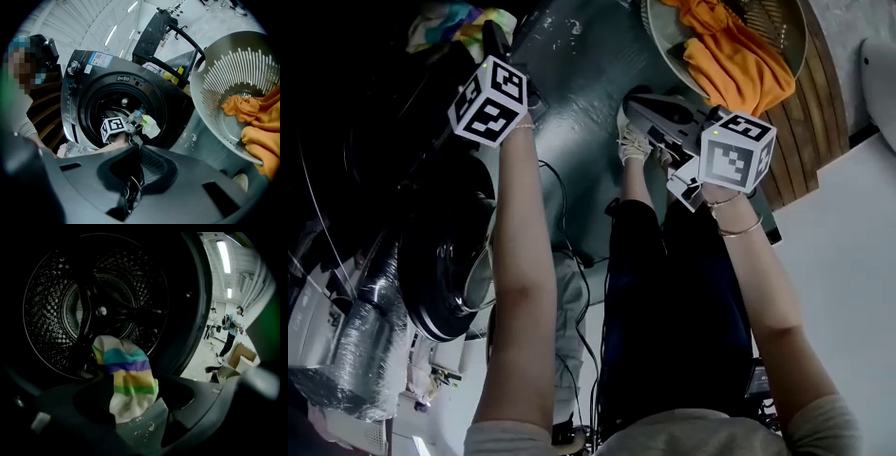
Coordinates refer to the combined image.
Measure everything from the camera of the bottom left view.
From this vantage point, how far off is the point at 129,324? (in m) 0.525
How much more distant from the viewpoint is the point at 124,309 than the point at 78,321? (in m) 0.135
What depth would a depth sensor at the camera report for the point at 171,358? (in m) 0.154
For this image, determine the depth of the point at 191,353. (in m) 0.181
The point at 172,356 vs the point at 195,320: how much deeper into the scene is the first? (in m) 0.042
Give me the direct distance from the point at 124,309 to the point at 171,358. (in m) 0.450
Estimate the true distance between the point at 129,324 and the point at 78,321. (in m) 0.363
